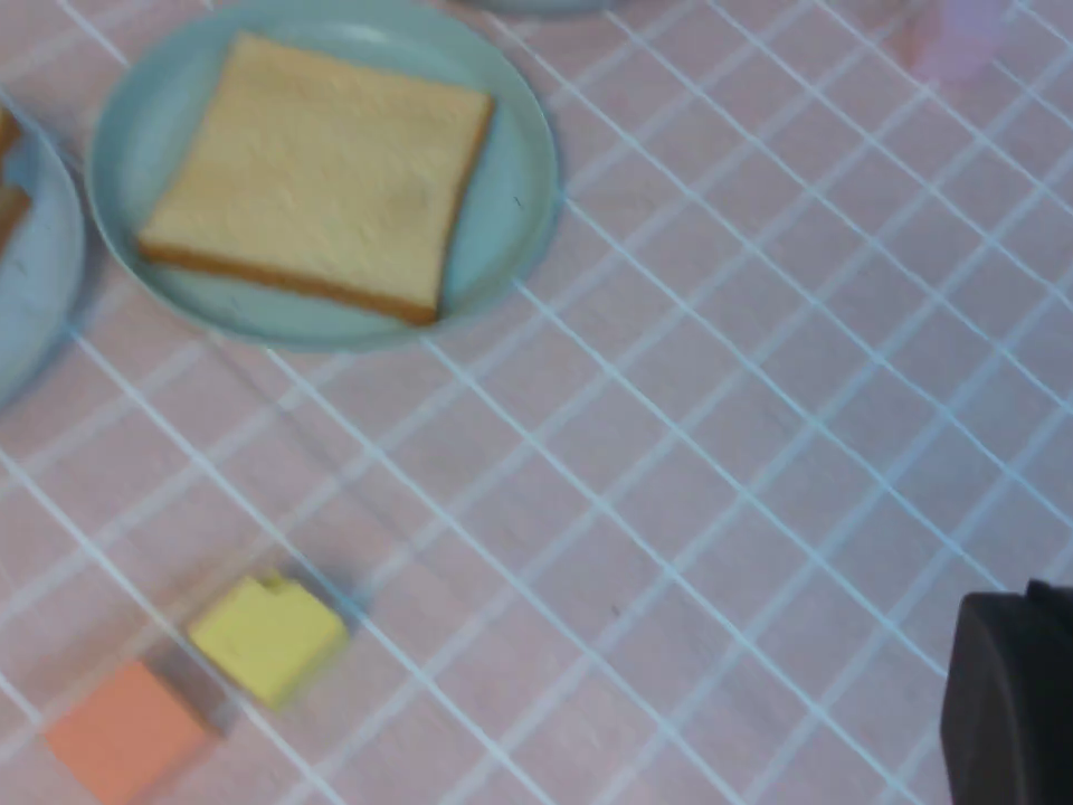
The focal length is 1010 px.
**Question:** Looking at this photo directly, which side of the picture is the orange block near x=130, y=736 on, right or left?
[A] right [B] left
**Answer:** B

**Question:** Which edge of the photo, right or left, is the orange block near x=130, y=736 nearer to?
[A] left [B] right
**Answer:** A

